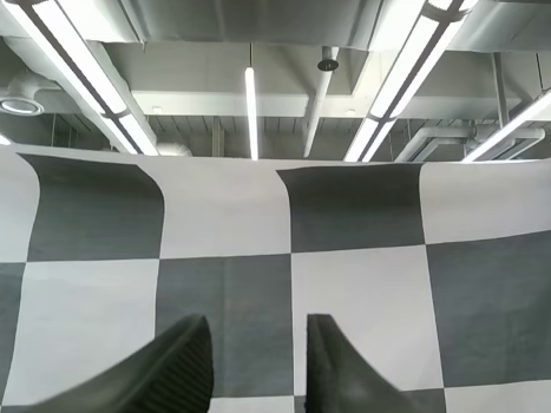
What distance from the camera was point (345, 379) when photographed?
3.07 inches

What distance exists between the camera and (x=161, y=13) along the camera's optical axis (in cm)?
246.3

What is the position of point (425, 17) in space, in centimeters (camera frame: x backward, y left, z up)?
(-209.0, -70.1, 88.8)

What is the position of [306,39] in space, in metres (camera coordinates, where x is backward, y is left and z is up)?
(-2.612, -0.177, 0.956)

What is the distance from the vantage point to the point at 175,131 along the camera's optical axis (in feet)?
14.538

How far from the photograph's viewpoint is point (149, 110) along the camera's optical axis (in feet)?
12.127

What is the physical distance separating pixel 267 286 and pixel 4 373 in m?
0.299

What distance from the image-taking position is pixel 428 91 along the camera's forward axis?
3.224m

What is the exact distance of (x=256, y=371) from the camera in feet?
1.626

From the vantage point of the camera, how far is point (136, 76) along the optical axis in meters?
3.403

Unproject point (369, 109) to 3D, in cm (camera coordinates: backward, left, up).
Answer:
(-310.1, -64.8, 66.7)

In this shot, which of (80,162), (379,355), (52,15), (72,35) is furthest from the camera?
(72,35)

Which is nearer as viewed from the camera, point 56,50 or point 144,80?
point 56,50

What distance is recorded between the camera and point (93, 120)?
3.605 meters

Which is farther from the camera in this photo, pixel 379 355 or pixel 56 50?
pixel 56 50

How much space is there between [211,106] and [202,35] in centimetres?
95.2

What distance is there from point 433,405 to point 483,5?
7.685 ft

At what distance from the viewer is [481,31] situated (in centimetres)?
245.1

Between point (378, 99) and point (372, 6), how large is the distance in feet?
2.427

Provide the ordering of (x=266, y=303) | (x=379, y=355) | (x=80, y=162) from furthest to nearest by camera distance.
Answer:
(x=80, y=162)
(x=266, y=303)
(x=379, y=355)

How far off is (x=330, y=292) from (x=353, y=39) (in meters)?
2.356

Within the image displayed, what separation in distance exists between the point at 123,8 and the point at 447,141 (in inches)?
108.62

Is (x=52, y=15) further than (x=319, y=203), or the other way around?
(x=52, y=15)
